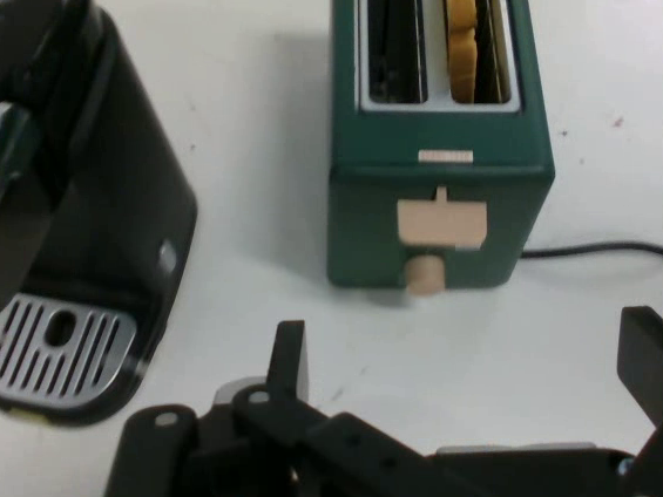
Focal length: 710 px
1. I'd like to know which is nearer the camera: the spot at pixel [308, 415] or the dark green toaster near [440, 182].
spot at pixel [308, 415]
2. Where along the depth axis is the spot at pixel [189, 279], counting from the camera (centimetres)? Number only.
52.8
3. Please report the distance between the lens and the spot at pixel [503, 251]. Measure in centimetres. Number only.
46.2
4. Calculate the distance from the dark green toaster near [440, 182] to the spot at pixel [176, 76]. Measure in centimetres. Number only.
32.3
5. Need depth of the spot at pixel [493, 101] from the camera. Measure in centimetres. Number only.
43.9
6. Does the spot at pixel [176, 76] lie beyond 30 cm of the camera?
yes
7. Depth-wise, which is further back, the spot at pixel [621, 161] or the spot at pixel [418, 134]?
spot at pixel [621, 161]
